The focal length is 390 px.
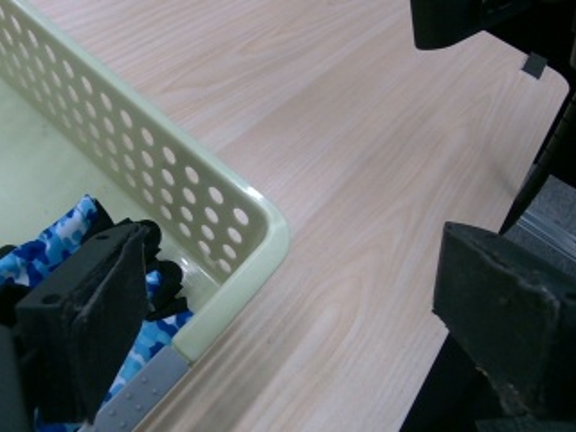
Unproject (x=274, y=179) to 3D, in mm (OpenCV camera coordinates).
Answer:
(-10, -26, 275)

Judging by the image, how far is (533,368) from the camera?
0.067 metres

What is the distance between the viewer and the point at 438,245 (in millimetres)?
279

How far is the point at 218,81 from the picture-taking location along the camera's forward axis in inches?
12.48

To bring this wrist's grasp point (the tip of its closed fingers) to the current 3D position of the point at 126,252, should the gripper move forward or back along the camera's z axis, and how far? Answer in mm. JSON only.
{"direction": "back", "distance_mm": 38}

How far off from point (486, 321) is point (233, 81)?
0.289m

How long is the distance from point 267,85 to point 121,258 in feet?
0.932

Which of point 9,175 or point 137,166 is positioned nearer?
point 137,166

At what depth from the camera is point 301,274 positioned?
23.9cm

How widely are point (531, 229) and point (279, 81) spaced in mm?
1240

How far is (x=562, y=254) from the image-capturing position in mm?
1258

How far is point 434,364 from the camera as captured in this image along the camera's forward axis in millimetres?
244

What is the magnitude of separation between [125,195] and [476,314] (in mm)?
207

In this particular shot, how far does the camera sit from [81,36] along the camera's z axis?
307mm

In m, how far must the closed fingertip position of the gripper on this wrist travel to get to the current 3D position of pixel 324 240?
0.146

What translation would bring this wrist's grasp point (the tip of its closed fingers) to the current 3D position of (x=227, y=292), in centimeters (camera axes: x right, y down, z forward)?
(-2.3, 2.0, 2.1)

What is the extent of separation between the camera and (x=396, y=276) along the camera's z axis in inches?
10.10

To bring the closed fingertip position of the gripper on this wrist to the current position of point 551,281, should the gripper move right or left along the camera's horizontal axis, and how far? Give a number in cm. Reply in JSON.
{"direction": "right", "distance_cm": 4.2}

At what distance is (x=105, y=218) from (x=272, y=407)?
126mm

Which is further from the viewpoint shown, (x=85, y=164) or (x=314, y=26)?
(x=314, y=26)

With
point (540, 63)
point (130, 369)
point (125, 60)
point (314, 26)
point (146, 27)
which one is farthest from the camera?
point (540, 63)

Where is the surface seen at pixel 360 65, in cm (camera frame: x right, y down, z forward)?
(7.0, -14.5, 38.1)

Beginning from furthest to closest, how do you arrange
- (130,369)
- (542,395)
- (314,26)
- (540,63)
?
(540,63) → (314,26) → (130,369) → (542,395)

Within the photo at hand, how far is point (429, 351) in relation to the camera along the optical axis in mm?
233

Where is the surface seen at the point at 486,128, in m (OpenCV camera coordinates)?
(0.180, -0.080, 0.367)

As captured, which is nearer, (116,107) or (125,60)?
(116,107)

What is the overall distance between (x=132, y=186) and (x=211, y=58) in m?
0.165
